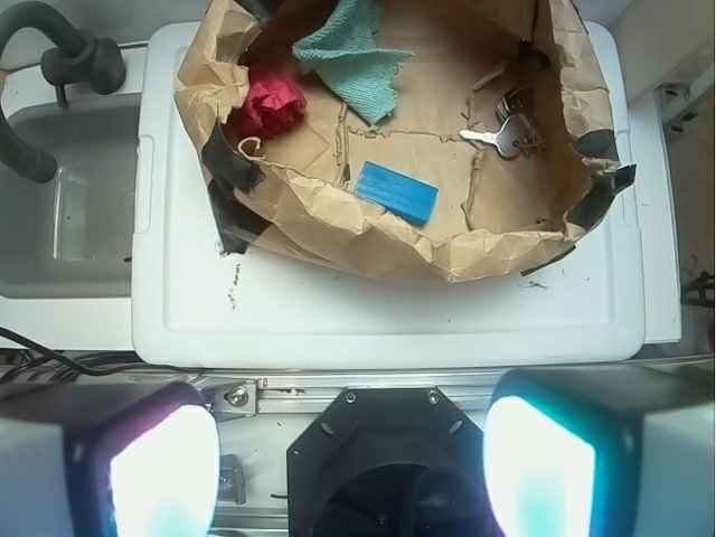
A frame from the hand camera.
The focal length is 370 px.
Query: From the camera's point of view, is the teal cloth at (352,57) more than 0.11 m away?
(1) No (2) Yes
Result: (2)
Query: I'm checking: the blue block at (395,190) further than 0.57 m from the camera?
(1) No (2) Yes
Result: (1)
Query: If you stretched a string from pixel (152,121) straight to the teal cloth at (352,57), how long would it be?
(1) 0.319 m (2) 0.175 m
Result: (2)
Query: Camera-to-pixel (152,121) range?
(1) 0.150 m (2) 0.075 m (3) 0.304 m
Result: (3)
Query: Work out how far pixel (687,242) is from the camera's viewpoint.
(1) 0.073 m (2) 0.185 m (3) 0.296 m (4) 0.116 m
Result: (3)
